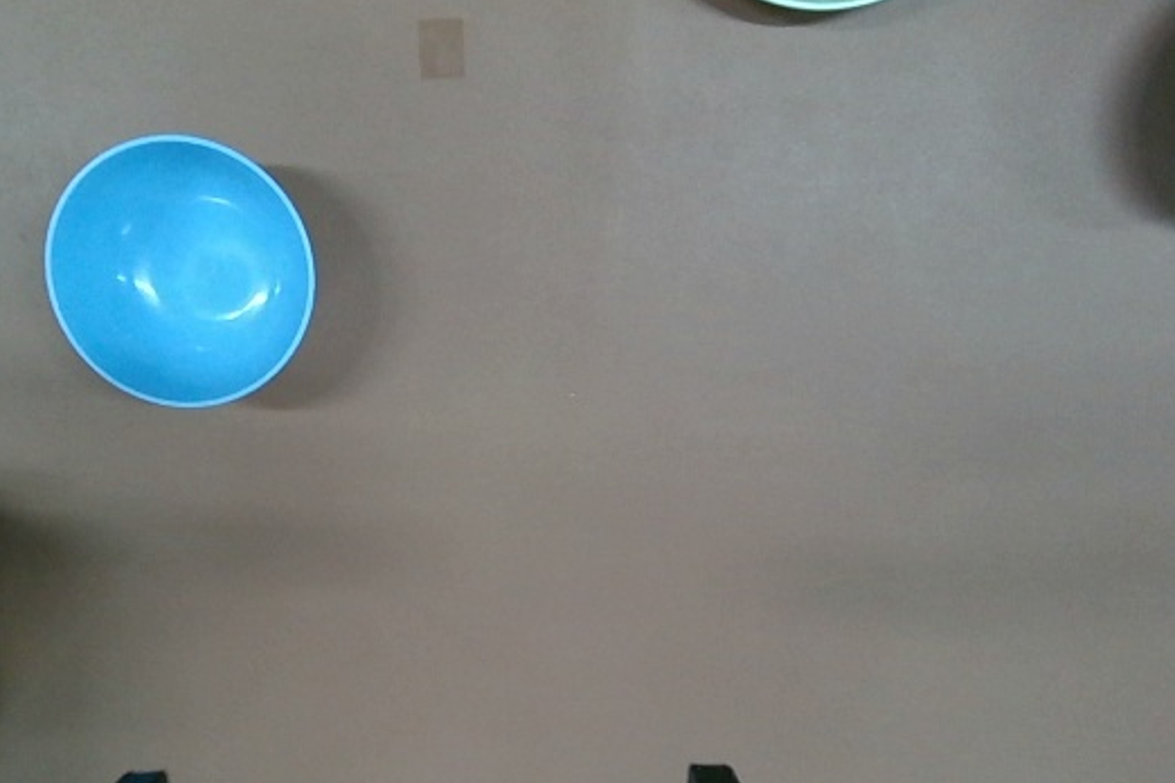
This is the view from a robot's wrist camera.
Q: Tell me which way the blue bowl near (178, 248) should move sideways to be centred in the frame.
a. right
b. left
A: a. right
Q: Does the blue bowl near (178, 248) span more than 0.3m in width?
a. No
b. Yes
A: a. No
